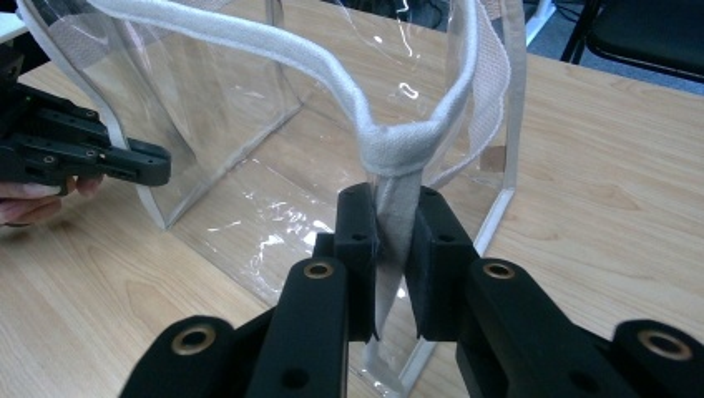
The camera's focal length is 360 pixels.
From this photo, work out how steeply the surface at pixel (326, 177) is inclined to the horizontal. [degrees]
0°.

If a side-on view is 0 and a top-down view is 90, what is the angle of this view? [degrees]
51°.

